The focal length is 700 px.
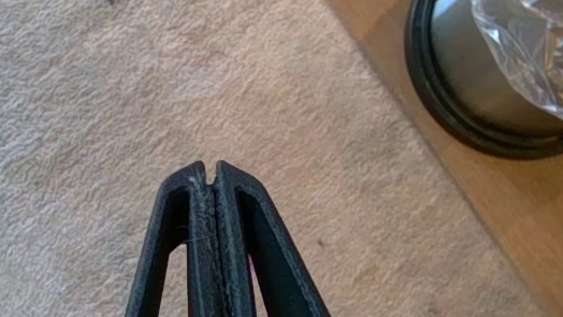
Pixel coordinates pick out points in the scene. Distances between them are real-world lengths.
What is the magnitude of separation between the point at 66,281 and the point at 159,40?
262 millimetres

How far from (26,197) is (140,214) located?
11.3 cm

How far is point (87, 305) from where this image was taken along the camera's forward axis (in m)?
0.645

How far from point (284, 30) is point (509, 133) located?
246 mm

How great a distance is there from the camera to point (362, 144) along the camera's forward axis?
2.427ft

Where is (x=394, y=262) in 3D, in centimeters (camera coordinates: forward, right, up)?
(71.8, 10.8, -10.5)

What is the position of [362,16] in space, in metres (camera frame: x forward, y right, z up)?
(0.774, 0.079, 0.144)

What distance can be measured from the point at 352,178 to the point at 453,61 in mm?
147

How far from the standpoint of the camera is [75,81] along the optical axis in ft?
2.275

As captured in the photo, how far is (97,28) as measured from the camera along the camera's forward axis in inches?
27.98

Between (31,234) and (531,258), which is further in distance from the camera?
(531,258)

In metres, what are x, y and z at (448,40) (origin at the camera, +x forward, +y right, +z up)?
(0.732, 0.155, 0.111)

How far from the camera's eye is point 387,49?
0.771 meters

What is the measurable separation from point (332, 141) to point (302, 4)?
0.148m

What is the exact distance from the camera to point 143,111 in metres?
0.701

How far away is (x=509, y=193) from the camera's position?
0.762 m

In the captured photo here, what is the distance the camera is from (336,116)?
741 mm

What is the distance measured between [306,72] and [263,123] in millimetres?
70

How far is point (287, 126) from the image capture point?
728 millimetres

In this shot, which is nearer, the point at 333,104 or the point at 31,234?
the point at 31,234
